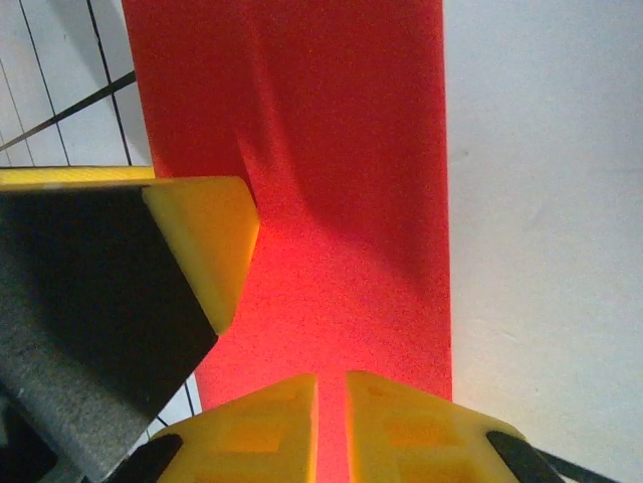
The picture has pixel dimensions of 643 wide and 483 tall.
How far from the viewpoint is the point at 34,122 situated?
27.9 cm

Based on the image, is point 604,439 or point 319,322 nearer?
point 604,439

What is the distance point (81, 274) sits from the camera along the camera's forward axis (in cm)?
6.4

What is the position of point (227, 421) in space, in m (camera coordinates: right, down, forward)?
(-0.017, 0.031, 0.070)

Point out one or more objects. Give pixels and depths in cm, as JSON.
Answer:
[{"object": "sheet", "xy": [332, 151], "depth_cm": 9.4}]

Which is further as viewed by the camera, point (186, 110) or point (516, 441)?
point (186, 110)

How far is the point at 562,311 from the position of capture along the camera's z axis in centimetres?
6.8

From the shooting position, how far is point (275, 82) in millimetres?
100

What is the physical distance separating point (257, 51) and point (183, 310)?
6.7 centimetres

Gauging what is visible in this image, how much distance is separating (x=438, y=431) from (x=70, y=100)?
0.24 metres

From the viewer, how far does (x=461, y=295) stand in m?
0.08

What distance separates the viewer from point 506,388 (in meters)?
0.08

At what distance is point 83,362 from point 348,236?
0.06 metres

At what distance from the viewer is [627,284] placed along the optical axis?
0.06m

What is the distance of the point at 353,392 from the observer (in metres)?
0.08

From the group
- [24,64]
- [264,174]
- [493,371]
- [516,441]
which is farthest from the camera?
[24,64]

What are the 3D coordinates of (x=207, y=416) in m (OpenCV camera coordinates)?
(-0.020, 0.030, 0.070)

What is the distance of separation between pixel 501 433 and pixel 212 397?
0.458 ft
